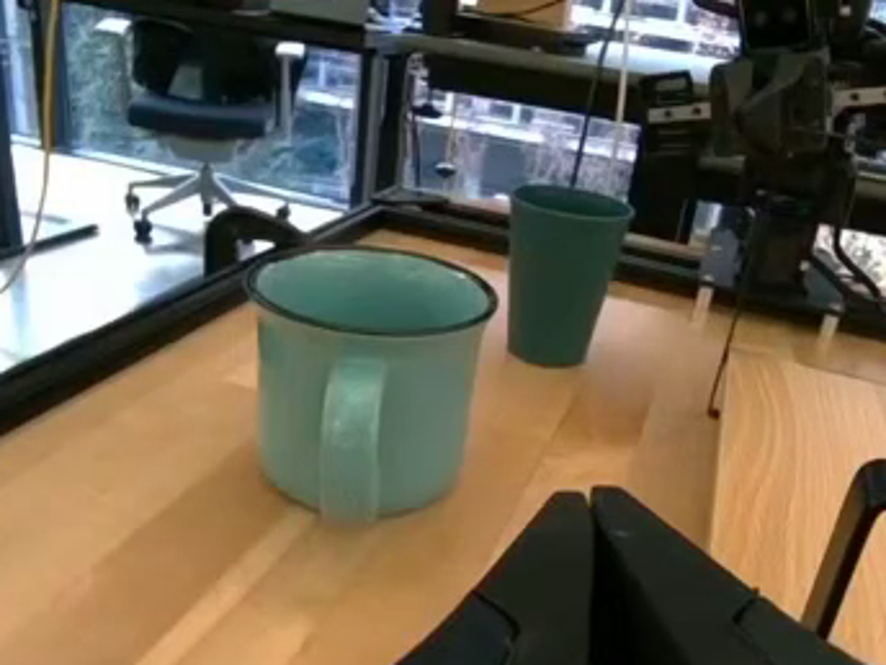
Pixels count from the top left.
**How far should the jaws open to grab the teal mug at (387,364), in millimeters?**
~94 mm

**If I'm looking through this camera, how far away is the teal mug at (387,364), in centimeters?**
~33.7 cm

